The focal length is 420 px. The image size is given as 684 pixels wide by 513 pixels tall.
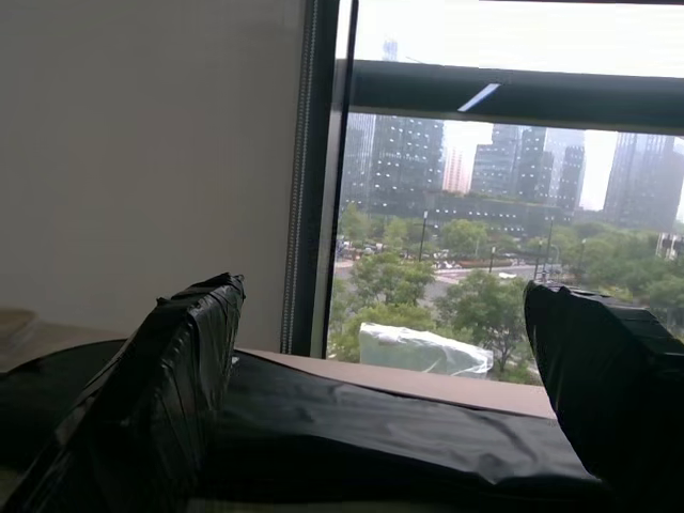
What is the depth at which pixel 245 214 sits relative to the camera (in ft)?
2.314

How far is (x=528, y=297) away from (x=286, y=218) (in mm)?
618

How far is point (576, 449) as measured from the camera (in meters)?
0.081

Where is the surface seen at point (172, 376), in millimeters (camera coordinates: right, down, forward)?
(-25, 18, 63)

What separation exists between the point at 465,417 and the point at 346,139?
1.882 ft

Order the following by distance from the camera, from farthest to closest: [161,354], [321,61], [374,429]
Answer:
1. [321,61]
2. [374,429]
3. [161,354]

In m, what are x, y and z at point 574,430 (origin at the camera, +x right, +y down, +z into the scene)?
(0.046, 0.034, 0.081)

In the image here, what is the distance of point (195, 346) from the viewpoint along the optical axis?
7.2 centimetres

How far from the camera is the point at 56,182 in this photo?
76.1 centimetres

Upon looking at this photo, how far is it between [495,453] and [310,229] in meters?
0.461

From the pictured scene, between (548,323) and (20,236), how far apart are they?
950 mm

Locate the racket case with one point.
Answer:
(363, 429)

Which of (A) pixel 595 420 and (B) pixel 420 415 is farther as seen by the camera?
(B) pixel 420 415

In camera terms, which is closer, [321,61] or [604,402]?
[604,402]

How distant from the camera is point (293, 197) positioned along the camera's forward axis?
2.271 feet

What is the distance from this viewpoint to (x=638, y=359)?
0.212 ft

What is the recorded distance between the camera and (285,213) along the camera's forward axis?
699mm

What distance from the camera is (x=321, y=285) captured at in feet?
2.421
